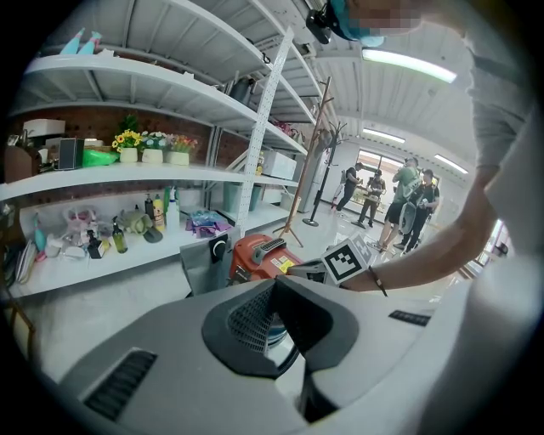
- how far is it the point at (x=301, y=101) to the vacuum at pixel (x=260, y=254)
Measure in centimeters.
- roughly 144.3 centimeters
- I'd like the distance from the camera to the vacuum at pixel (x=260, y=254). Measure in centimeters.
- roughly 34.2 centimeters
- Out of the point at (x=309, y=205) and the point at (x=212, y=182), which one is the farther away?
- the point at (x=309, y=205)
